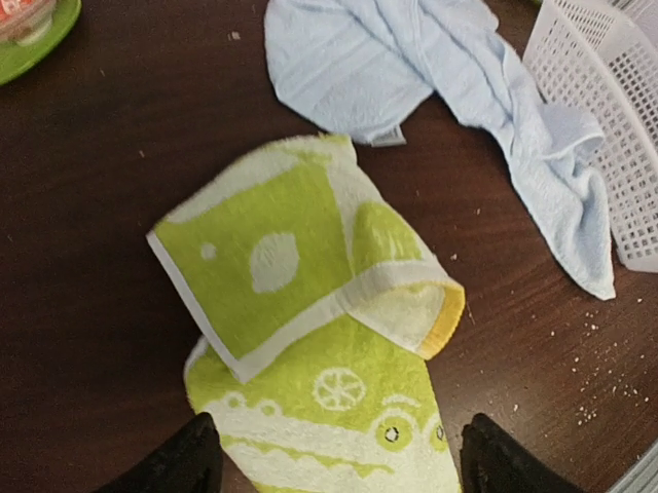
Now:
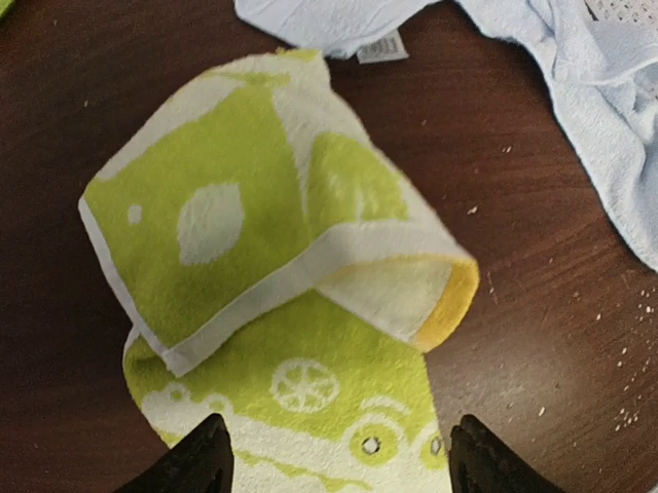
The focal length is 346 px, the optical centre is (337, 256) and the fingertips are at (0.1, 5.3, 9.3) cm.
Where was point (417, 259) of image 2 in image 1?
[421, 290]
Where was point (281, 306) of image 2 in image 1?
[321, 327]
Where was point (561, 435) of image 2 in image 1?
[534, 428]
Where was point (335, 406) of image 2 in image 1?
[363, 403]
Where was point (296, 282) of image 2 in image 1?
[339, 307]
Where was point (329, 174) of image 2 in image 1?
[372, 229]
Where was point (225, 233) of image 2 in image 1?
[286, 270]
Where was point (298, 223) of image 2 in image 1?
[342, 263]
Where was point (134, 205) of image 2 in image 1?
[207, 245]
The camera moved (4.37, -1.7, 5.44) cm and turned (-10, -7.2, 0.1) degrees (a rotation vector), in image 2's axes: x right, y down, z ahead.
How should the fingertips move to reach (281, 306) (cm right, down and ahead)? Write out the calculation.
Same point in image 1: (321, 327)
Lens distortion: small
Corrected for the turn = (321, 327) rotated by (10, 7.2, -0.1) degrees = (365, 266)
Shift in x = 365 - 281 = 84 px
Pixels from centre = 365 - 337 = 28 px
Depth = (focal length × move right - pixels from centre × move ahead) / shift = (346 × 4.37 - 28 × 5.44) / 84 = (1512.02 - 152.32) / 84 = 1359.7 / 84 = 16.2 cm
Right of the camera = (x - centre x) × depth / focal length = (281 - 337) × 16.2 / 346 = -2.6 cm
Down from the camera = (y - centre y) × depth / focal length = (306 - 256) × 16.2 / 346 = 2.3 cm
Offset = (right, down, depth) - fingertips = (-2.6, 2.3, 16.2) - (0.1, 5.3, 9.3) = (-2.7, -3.0, 6.9) cm
Would closing now pinch that exact spot? no
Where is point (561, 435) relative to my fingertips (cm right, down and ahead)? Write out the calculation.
Same point in image 1: (534, 428)
Lens distortion: noticeable, but triangulation still works here
Corrected for the turn = (534, 428) rotated by (10, 7.2, -0.1) degrees = (580, 368)
Shift in y = 368 - 435 = -67 px
Pixels from centre = 368 - 256 = 112 px
Depth = (focal length × move down - pixels from centre × move ahead) / shift = (346 × (-1.7) - 112 × 5.44) / (-67) = (-588.2 - 609.28) / (-67) = -1197.48 / (-67) = 17.9 cm
Right of the camera ≈ 15.2 cm
Down from the camera ≈ 12.2 cm
Offset = (right, down, depth) - fingertips = (15.2, 12.2, 17.9) - (0.1, 5.3, 9.3) = (15.1, 6.9, 8.6) cm
Would closing now pinch that exact spot? no
